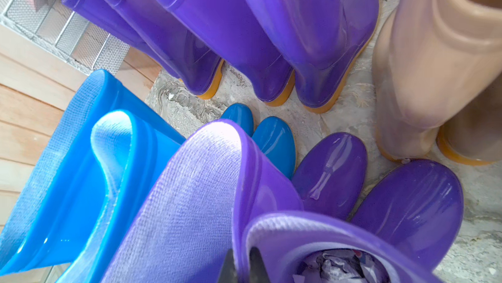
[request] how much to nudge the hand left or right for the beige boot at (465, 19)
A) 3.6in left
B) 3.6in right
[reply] B) 3.6in right
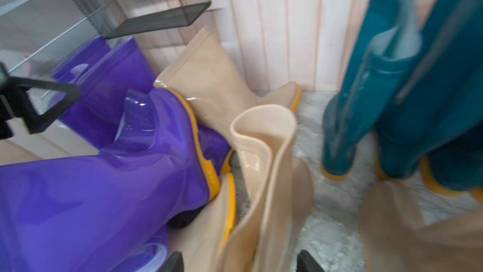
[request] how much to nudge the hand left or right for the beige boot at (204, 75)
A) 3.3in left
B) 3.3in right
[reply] A) 3.3in left
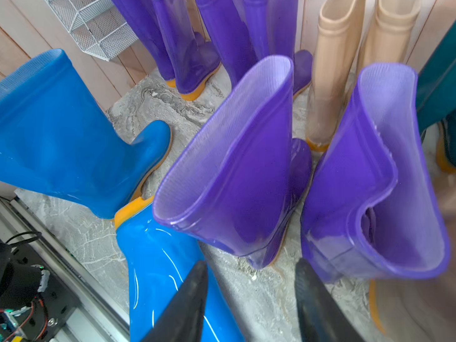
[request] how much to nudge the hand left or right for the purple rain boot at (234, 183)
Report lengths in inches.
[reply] 0.6in left
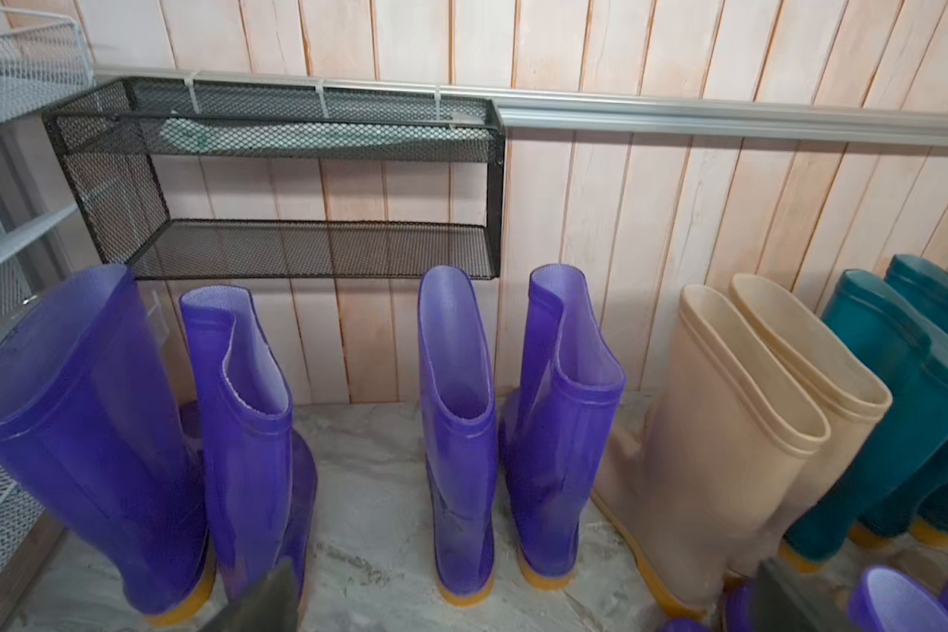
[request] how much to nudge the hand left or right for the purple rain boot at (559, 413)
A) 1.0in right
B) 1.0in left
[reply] A) 1.0in right
